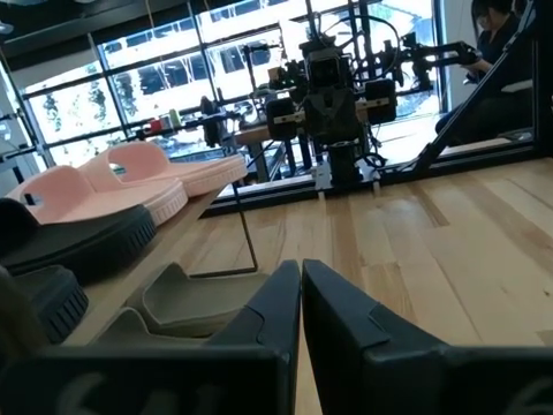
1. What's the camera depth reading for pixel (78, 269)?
9.2 inches
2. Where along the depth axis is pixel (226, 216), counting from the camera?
31.4 inches
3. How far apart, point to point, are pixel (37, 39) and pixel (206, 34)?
82.2 inches
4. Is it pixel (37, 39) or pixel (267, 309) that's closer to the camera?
Pixel (267, 309)
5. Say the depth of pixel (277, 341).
2.4 inches
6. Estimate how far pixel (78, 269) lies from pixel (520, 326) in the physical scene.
14.1 inches
